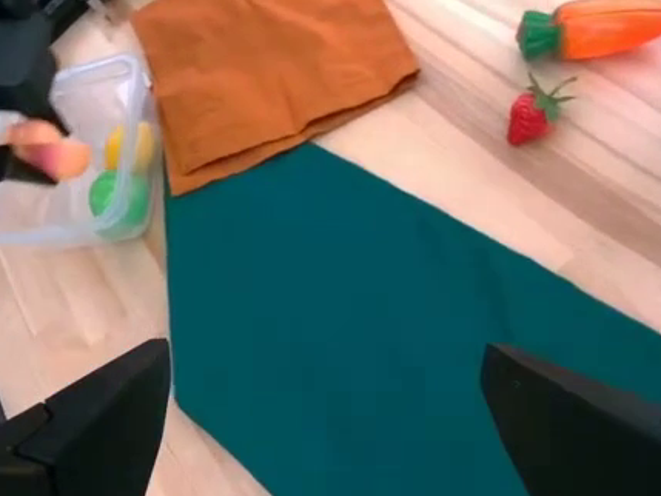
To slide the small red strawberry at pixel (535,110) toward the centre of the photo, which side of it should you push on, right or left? right
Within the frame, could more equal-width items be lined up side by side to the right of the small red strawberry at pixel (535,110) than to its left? no
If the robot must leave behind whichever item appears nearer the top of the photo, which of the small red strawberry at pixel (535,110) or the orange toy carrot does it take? the small red strawberry
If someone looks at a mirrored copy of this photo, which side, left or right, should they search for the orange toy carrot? left
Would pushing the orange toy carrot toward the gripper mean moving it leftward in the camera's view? yes
